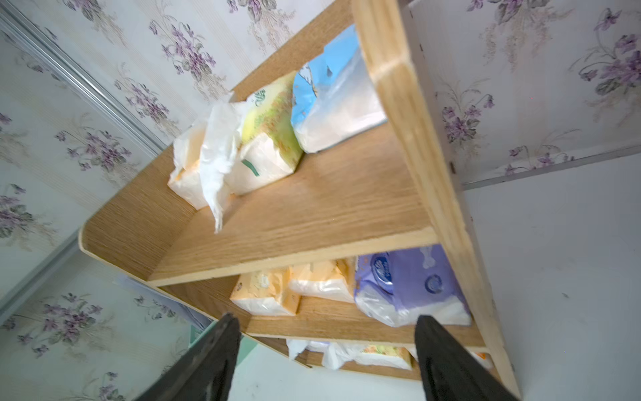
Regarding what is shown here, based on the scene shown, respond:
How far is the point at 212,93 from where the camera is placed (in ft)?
1.746

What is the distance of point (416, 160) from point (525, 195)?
465 mm

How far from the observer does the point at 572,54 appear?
1.067 feet

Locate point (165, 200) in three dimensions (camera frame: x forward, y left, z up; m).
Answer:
(0.289, 0.201, -0.001)

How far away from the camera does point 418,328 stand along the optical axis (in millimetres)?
95

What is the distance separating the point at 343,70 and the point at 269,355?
1.709ft

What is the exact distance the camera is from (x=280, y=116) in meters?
0.206

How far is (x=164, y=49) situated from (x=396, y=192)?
0.610m

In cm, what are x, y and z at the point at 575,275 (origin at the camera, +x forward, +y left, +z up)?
(29.8, -33.9, -9.4)

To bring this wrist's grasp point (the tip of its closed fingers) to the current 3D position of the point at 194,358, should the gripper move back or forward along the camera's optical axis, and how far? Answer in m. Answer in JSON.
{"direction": "back", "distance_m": 0.025}

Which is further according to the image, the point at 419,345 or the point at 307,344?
the point at 307,344

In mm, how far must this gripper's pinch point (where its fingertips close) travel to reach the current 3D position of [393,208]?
63

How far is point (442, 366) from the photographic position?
7.4 cm

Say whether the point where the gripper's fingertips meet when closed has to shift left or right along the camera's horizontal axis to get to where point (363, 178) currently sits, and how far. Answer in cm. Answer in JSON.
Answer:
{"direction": "right", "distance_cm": 2.7}

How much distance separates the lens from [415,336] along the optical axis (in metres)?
0.099

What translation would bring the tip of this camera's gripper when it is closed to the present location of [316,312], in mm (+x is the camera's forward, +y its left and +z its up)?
(185, 6, -81)

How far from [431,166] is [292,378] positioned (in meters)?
0.480

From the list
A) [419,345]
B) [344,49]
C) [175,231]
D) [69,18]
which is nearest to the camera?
[419,345]

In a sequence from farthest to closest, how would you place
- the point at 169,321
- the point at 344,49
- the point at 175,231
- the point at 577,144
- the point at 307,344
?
the point at 169,321 > the point at 577,144 > the point at 307,344 > the point at 175,231 > the point at 344,49

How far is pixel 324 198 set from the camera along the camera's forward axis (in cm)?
15.5

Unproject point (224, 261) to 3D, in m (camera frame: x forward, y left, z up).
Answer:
(0.178, 0.076, -0.046)

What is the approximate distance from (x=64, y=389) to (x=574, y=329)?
92.3 cm

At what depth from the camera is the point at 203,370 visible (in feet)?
0.227

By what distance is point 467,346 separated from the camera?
180mm

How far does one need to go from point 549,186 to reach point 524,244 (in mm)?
120

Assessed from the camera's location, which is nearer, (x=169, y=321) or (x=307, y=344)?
(x=307, y=344)
